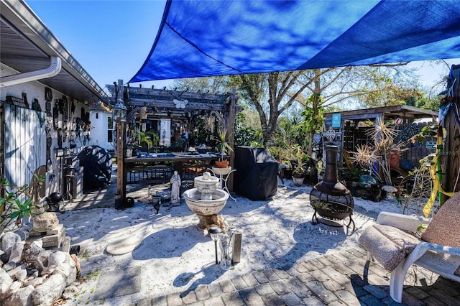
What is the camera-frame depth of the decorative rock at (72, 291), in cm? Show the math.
Edge pixels: (62, 296), (80, 287)
Actual size across the view ≈ 21.2 cm
Apparent size = √((80 − 62)² + (296 − 287)²) = 20 px
Focal length ≈ 220 px
Depth = focal length × actual size / apparent size = 220 × 21.2 / 20 = 233.2 cm
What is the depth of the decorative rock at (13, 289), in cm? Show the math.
Edge pixels: (5, 295), (22, 283)
Actual size across the view ≈ 18.9 cm
Apparent size = √((22 − 5)² + (295 − 283)²) = 21 px
Depth = focal length × actual size / apparent size = 220 × 18.9 / 21 = 198.0 cm
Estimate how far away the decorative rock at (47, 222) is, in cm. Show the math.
Edge pixels: (32, 222), (59, 222)
Actual size across the view ≈ 32.2 cm
Apparent size = 59 − 32 = 27 px
Depth = focal length × actual size / apparent size = 220 × 32.2 / 27 = 262.4 cm
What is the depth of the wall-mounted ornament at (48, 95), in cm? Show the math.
Edge pixels: (48, 87), (48, 101)
Actual size across the view ≈ 30.1 cm
Apparent size = 101 − 87 = 14 px
Depth = focal length × actual size / apparent size = 220 × 30.1 / 14 = 473.0 cm
